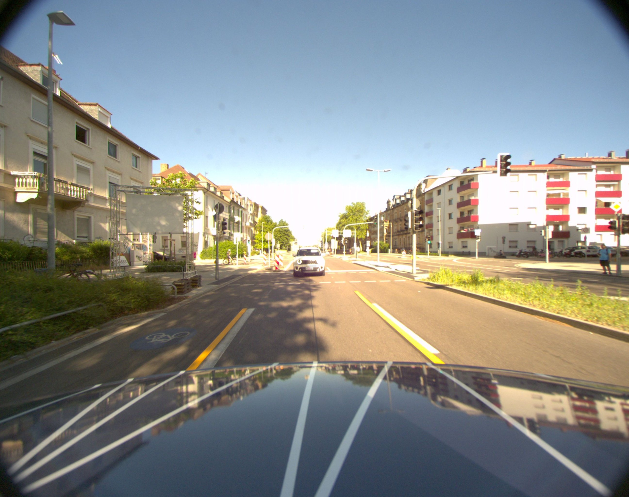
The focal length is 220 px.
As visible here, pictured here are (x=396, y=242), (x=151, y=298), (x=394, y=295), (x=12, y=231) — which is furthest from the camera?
(x=396, y=242)

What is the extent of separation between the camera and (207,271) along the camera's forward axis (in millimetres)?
16673

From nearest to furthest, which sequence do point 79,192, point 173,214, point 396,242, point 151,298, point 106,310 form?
point 106,310 → point 151,298 → point 173,214 → point 79,192 → point 396,242

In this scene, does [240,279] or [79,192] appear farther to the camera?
[79,192]

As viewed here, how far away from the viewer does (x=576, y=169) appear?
117 ft

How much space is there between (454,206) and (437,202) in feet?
18.3

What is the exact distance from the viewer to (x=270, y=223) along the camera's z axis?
7006cm

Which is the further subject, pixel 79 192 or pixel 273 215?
pixel 273 215

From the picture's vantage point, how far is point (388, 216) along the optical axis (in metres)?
73.7

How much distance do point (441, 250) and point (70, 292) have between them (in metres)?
50.7

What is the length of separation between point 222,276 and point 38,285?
8453 mm

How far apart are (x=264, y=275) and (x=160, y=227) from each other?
681 centimetres

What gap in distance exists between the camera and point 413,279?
10.9 meters

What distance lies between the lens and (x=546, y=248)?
37.8m

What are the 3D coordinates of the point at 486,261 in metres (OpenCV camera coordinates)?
(19.55, 1.22, 25.24)

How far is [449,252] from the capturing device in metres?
42.8

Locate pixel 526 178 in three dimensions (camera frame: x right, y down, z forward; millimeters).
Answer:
(34803, -11964, 36425)

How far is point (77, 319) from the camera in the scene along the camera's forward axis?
438 centimetres

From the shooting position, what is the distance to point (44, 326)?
4.02 meters

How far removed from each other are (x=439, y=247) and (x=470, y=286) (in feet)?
145

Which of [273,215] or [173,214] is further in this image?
[273,215]

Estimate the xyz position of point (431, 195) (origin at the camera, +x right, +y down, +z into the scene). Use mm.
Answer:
(26462, -12720, 50452)

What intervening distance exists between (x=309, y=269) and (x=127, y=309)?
25.3ft
